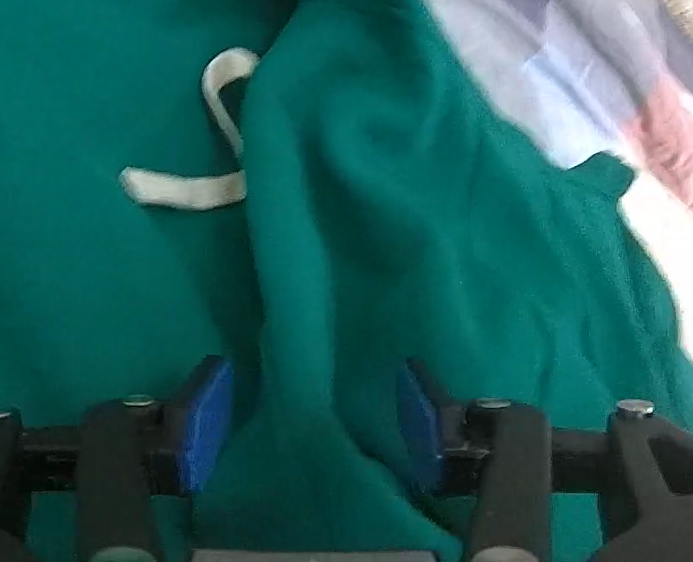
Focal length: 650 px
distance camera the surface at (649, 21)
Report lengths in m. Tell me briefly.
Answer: The estimated depth of the surface at (649, 21) from the camera is 0.85 m.
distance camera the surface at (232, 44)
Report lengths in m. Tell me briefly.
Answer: The estimated depth of the surface at (232, 44) from the camera is 0.29 m.
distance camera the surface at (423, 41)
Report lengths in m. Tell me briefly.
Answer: The estimated depth of the surface at (423, 41) from the camera is 0.26 m.
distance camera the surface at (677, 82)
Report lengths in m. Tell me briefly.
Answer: The estimated depth of the surface at (677, 82) from the camera is 0.77 m.
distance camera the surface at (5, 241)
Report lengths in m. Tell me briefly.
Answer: The estimated depth of the surface at (5, 241) from the camera is 0.16 m.
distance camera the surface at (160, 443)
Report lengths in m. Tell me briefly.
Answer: The estimated depth of the surface at (160, 443) from the camera is 0.10 m.
